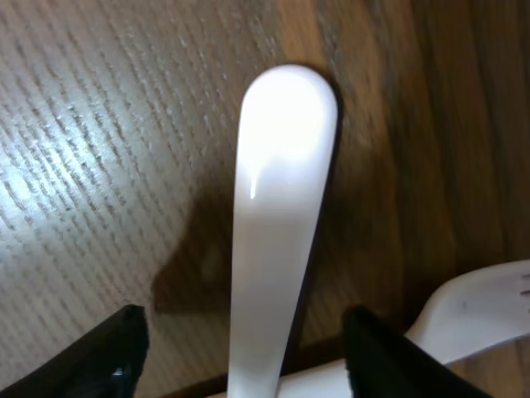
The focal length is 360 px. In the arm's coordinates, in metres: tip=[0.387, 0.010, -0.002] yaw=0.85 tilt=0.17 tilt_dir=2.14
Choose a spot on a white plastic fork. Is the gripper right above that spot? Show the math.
White plastic fork: at (516, 299)
Where the gripper would land: (234, 308)
Offset right in the picture ≈ 0.082 m
Offset up in the picture ≈ 0.003 m
Picture right, in the arm's axes = (cos(yaw), sin(yaw)) = (cos(0.85), sin(0.85)) = (0.660, 0.751)
Picture up, in the arm's axes = (-sin(yaw), cos(yaw)) = (-0.751, 0.660)
Move = offset right × picture right + offset up × picture up = 0.082 × (0.660, 0.751) + 0.003 × (-0.751, 0.660) = (0.052, 0.064) m
Target = tip + move = (0.387, 0.010) + (0.052, 0.064) = (0.439, 0.074) m
Distance to move = √(0.052² + 0.064²) = 0.082 m
Lined up (within 0.02 m)? 0.082 ≥ 0.02, so no
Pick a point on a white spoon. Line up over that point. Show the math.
White spoon: at (289, 108)
Where the gripper would land: (234, 308)
Offset right in the picture ≈ 0.012 m
Offset up in the picture ≈ 0.056 m
Picture right, in the arm's axes = (cos(yaw), sin(yaw)) = (cos(0.85), sin(0.85)) = (0.660, 0.751)
Picture up, in the arm's axes = (-sin(yaw), cos(yaw)) = (-0.751, 0.660)
Move = offset right × picture right + offset up × picture up = 0.012 × (0.660, 0.751) + 0.056 × (-0.751, 0.660) = (-0.034, 0.046) m
Target = tip + move = (0.387, 0.010) + (-0.034, 0.046) = (0.353, 0.056) m
Distance to move = √((-0.034)² + 0.046²) = 0.057 m
Lined up already (within 0.02 m)? 0.057 ≥ 0.02, so no
